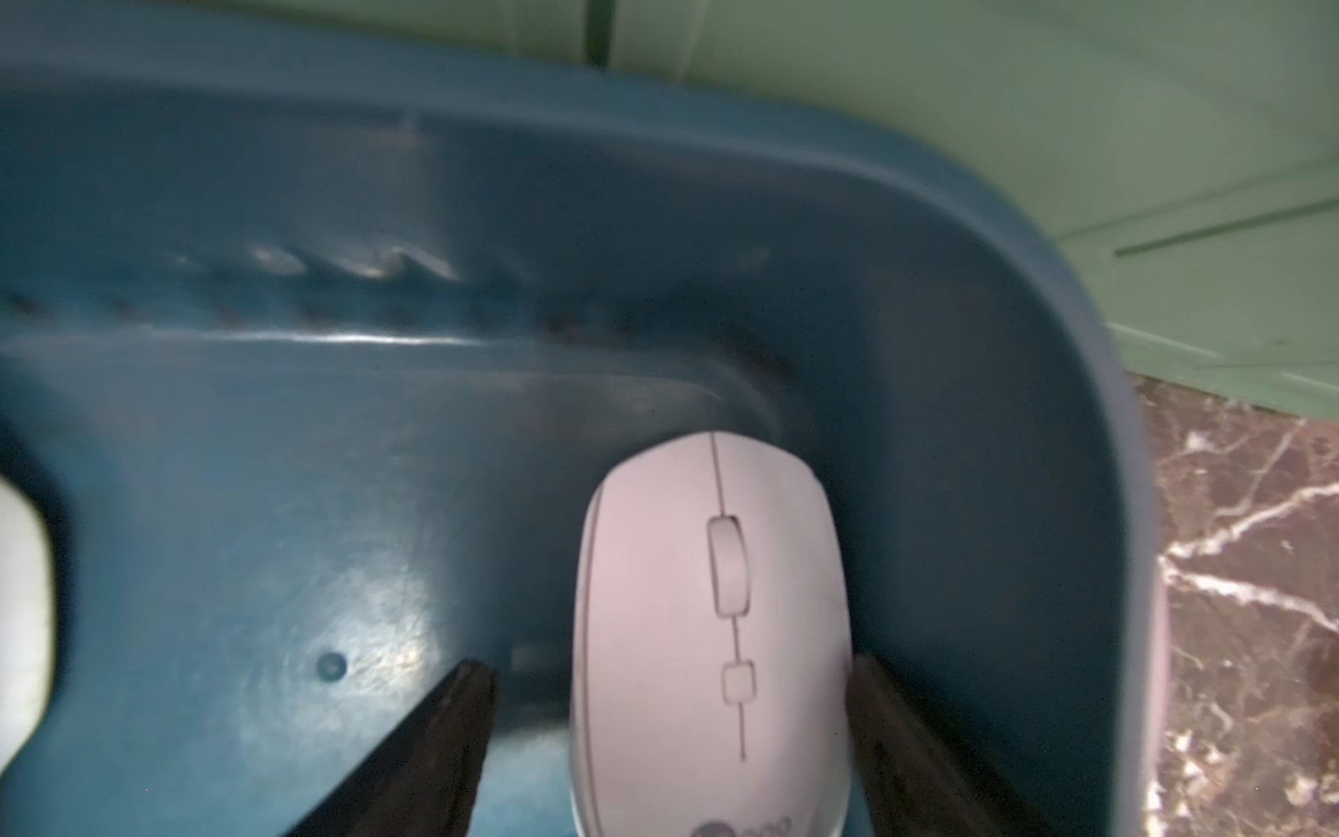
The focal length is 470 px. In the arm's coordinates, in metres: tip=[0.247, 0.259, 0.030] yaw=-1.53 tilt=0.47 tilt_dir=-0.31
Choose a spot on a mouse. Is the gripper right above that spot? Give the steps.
Mouse: at (713, 620)
Where the gripper would land: (667, 687)
Gap right in the picture: about 0.008 m
Gap up in the picture: about 0.016 m
Picture right, in the arm's axes = (cos(yaw), sin(yaw)) = (cos(-1.53), sin(-1.53)) = (0.041, -0.999)
Picture up, in the arm's axes = (-sin(yaw), cos(yaw)) = (0.999, 0.041)
Move = gap right * picture right + gap up * picture up = 0.008 * (0.041, -0.999) + 0.016 * (0.999, 0.041) = (0.016, -0.007) m
Target = tip + move = (0.247, 0.259) + (0.016, -0.007) = (0.263, 0.252) m
Length of the move = sqrt(0.016^2 + (-0.007)^2) = 0.017 m
Lined up (within 0.02 m)? 0.017 < 0.02, so yes
